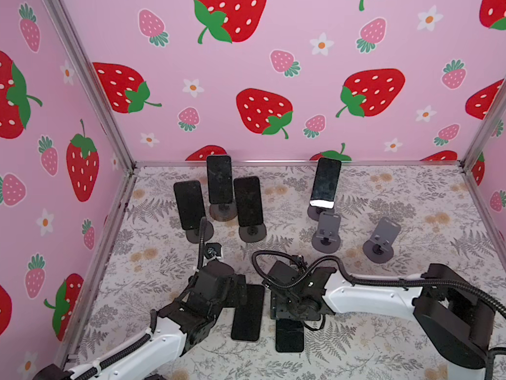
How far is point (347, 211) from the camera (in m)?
1.106
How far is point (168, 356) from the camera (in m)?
0.565
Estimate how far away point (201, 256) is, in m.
0.668
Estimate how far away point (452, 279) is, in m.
0.516
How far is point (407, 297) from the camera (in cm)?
51.4
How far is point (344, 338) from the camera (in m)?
0.862
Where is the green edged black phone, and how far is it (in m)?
(324, 191), 1.034 m
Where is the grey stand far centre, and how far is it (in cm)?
(313, 210), 110.6 cm
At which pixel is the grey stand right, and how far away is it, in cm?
(387, 230), 95.1 cm
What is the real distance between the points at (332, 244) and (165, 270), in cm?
47.4
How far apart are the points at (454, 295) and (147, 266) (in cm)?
77.9
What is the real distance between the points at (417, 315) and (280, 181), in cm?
76.8
